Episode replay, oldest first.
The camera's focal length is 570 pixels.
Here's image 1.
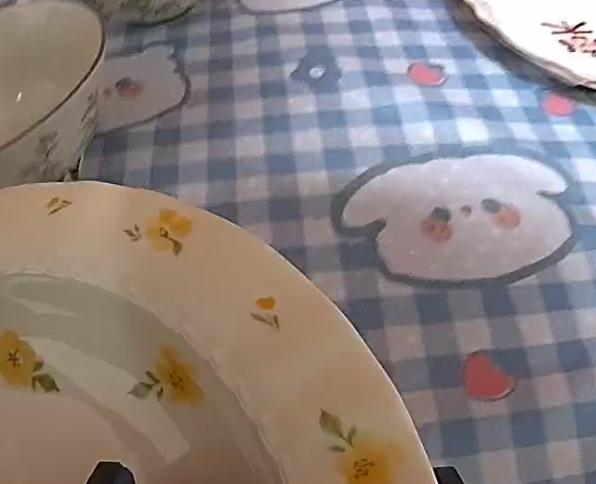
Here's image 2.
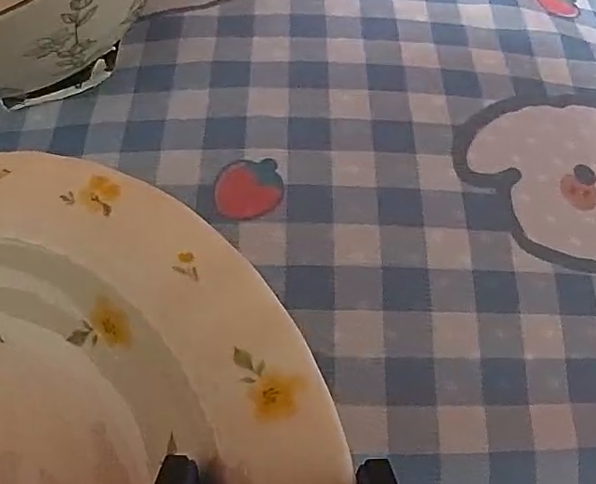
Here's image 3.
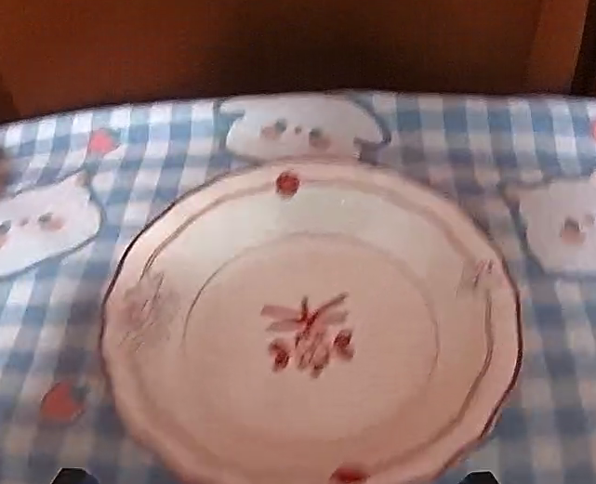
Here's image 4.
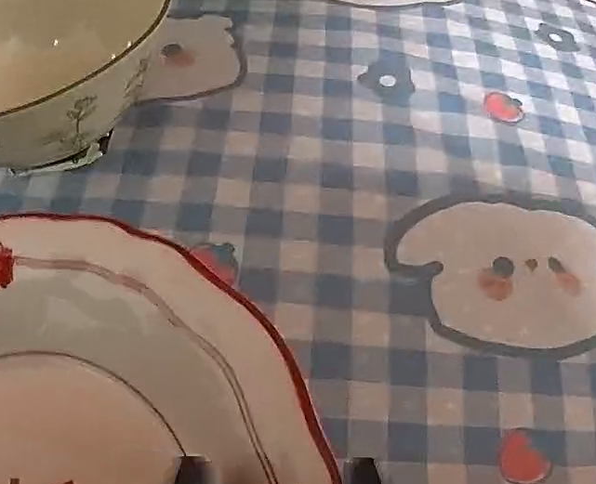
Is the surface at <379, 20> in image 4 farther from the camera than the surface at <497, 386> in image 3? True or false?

True

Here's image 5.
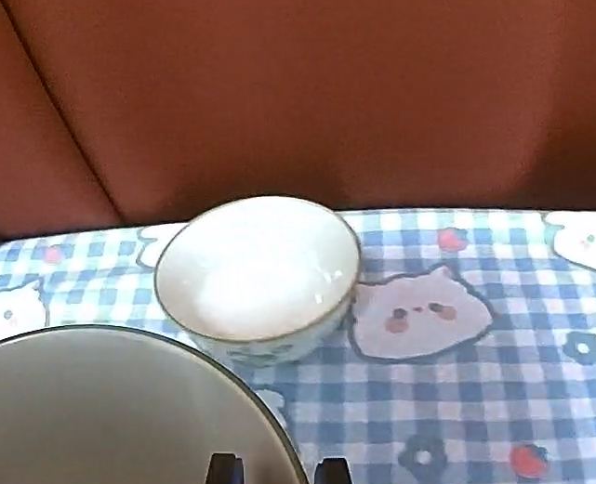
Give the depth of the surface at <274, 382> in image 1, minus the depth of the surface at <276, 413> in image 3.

-129 millimeters

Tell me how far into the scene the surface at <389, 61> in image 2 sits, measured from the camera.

215 millimeters

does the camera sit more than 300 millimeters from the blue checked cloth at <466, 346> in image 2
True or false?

False

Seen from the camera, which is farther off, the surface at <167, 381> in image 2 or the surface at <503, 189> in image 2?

The surface at <503, 189> in image 2

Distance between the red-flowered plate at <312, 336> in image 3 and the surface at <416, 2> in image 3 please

215 millimeters

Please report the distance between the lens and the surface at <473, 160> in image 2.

194 millimeters

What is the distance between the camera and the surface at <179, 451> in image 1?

113 millimeters

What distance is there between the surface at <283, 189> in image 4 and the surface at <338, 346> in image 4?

74 millimeters

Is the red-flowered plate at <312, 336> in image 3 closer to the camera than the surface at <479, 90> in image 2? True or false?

False

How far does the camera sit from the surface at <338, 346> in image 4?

210 millimeters

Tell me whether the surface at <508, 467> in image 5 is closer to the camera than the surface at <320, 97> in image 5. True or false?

True

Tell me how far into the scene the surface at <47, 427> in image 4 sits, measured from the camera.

141 millimeters

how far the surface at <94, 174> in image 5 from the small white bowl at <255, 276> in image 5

180 millimeters

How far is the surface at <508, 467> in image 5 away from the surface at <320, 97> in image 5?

275 millimeters

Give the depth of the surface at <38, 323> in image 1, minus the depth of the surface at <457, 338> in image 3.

-106 millimeters

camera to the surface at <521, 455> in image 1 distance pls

199 millimeters

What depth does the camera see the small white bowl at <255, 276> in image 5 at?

385 millimeters

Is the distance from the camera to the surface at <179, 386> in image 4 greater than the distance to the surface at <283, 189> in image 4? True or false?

False

